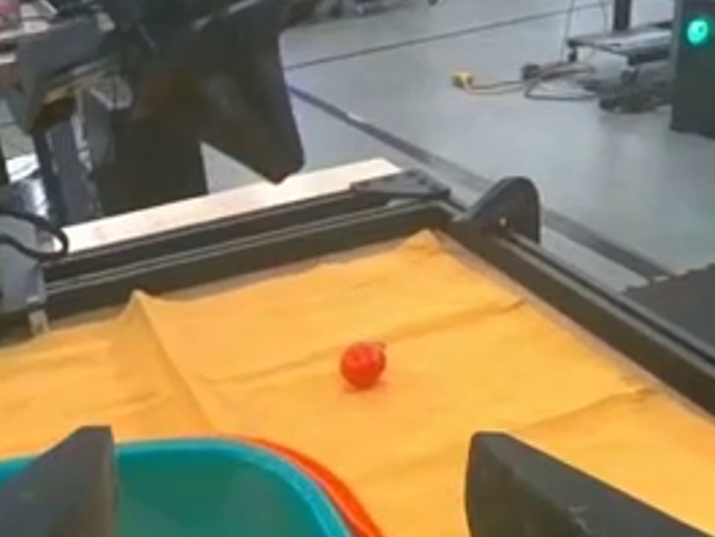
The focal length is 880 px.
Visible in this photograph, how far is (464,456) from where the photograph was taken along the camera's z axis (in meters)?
0.435

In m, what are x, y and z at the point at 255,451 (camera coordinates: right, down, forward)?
(-0.034, 0.060, 0.287)

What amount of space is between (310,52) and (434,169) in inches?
71.84

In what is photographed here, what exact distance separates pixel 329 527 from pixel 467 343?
0.289m

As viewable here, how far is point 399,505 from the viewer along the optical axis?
403mm

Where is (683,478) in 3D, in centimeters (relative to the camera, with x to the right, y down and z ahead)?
(14.2, 9.4, 41.2)

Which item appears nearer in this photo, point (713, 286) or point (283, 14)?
point (283, 14)

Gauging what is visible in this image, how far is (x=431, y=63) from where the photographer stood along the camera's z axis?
175.75 inches

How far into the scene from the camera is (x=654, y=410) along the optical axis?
0.460 metres

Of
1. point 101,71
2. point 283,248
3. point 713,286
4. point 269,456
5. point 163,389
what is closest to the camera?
point 269,456

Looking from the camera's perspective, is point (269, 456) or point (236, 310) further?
point (236, 310)

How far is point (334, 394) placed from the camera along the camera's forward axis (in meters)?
0.492

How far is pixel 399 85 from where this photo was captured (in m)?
4.220

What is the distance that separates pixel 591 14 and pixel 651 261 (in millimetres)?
2467

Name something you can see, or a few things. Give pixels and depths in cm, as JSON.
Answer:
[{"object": "tupperware", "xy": [247, 489], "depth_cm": 28.5}]

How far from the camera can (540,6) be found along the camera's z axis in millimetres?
4727

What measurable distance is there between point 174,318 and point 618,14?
395.7 cm

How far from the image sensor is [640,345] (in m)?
0.503
